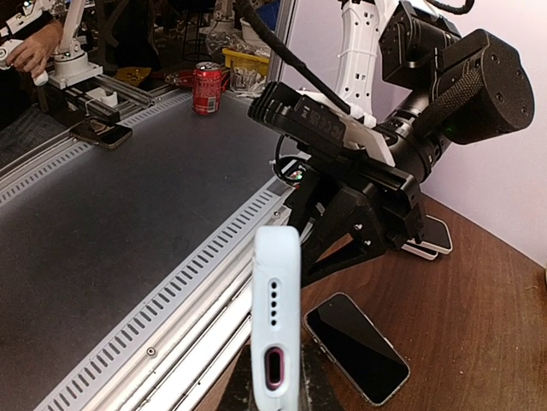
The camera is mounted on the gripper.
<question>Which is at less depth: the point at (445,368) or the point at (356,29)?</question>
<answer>point at (445,368)</answer>
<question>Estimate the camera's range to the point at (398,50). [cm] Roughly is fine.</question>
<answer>21</answer>
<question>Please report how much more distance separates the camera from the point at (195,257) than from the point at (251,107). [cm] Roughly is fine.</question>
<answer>22</answer>
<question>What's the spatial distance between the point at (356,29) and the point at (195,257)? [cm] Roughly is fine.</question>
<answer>40</answer>
